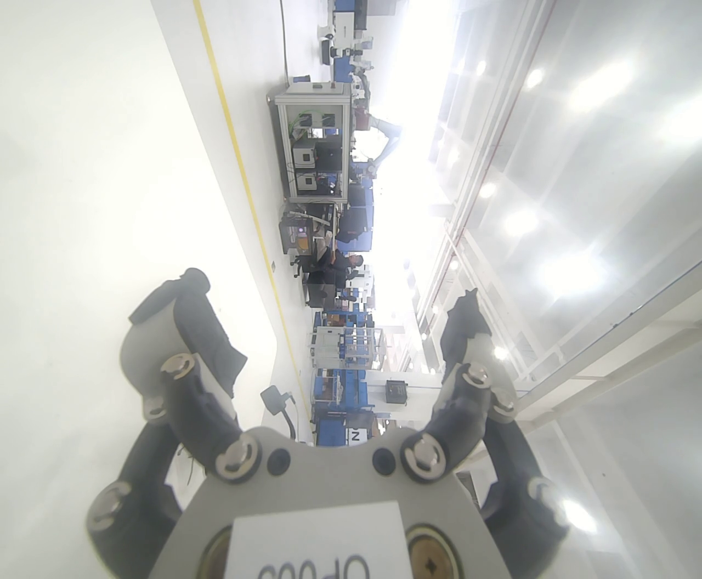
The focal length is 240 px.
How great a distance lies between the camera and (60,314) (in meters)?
0.23

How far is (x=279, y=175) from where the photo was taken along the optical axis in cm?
323.9

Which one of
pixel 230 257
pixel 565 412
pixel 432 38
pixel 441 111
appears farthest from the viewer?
pixel 441 111

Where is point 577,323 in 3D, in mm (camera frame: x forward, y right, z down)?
(3623, 3555, 535)

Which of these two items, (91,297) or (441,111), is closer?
(91,297)

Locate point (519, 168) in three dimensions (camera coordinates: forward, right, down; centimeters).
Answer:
(442.5, 329.1, -216.2)

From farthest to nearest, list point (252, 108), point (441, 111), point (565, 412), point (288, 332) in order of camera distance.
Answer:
1. point (441, 111)
2. point (565, 412)
3. point (288, 332)
4. point (252, 108)

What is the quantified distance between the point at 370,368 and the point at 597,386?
4511 millimetres

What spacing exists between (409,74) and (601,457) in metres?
8.00

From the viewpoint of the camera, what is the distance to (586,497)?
3755 millimetres

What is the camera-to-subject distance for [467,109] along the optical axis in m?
5.39

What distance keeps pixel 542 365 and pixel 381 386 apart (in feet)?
12.13

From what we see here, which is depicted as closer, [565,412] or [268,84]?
[268,84]

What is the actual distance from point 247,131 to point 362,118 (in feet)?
5.40

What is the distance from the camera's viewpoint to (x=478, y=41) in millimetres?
5018

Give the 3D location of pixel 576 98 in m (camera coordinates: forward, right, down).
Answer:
(3.437, 3.351, -2.659)

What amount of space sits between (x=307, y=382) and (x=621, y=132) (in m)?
6.50

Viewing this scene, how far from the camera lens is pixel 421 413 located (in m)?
6.33

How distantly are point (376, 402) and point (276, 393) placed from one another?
6.92 meters

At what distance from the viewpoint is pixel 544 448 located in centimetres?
457.1

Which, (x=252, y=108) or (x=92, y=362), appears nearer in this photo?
(x=92, y=362)

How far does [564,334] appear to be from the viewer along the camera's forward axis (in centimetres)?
384.5

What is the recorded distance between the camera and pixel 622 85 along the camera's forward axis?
291.9 centimetres
